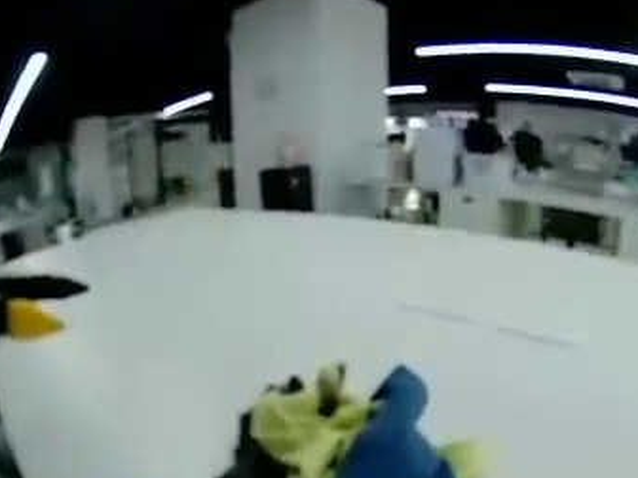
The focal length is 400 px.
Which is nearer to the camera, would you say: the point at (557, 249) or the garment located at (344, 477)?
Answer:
garment located at (344, 477)
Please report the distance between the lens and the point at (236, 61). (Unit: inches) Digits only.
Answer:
130.2
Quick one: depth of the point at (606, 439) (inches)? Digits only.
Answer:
10.7
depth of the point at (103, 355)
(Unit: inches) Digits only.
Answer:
20.0
